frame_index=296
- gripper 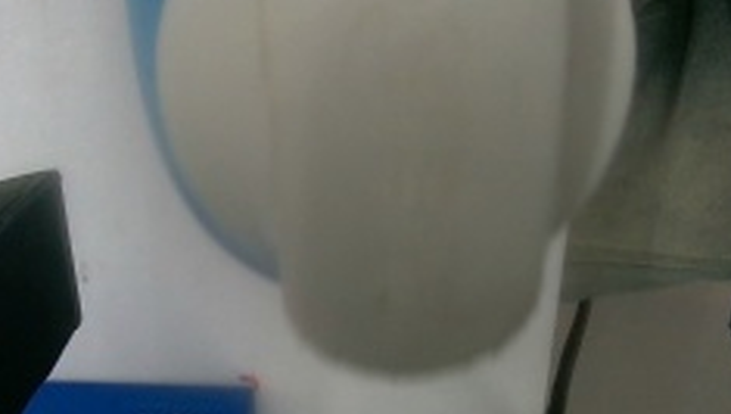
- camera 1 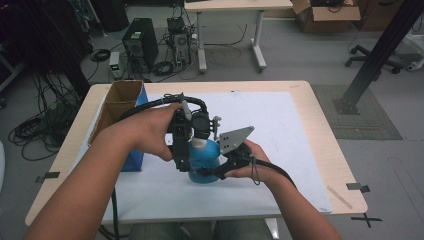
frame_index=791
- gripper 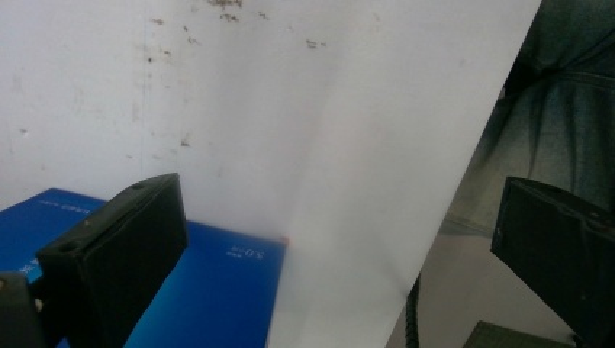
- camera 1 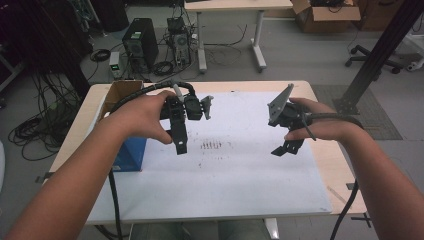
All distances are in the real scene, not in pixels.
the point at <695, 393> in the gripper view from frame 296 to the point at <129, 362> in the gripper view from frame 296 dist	41.3 inches
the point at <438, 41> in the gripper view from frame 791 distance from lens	9.9 inches
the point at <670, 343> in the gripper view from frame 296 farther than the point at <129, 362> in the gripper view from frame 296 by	29.8 inches
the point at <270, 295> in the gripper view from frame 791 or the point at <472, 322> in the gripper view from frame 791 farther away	the point at <472, 322> in the gripper view from frame 791
